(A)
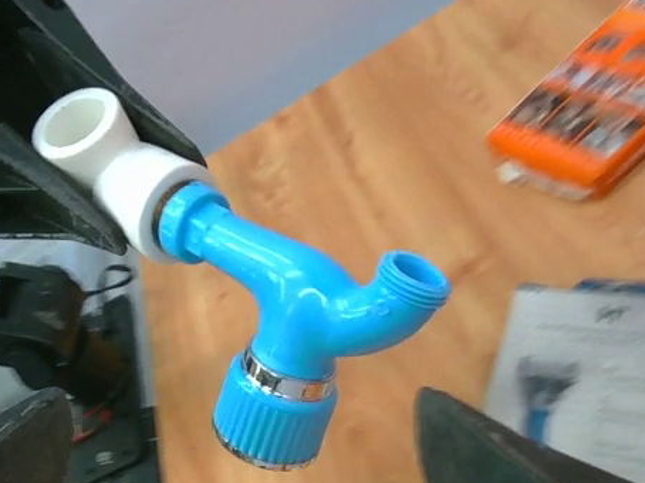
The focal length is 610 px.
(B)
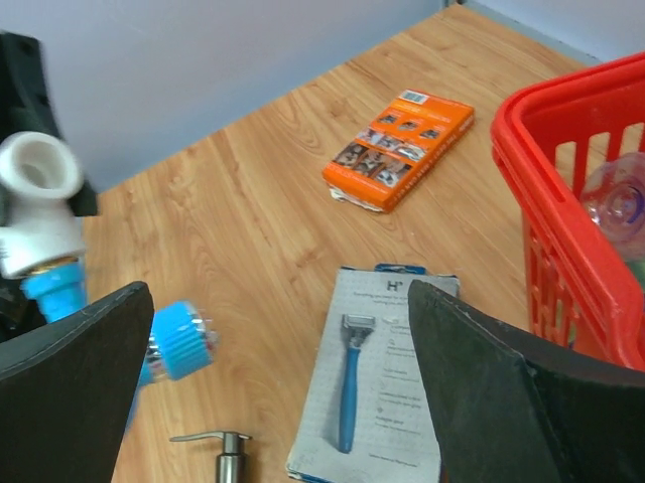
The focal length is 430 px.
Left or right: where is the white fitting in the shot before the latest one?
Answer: left
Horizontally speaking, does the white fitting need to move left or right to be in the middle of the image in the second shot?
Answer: right
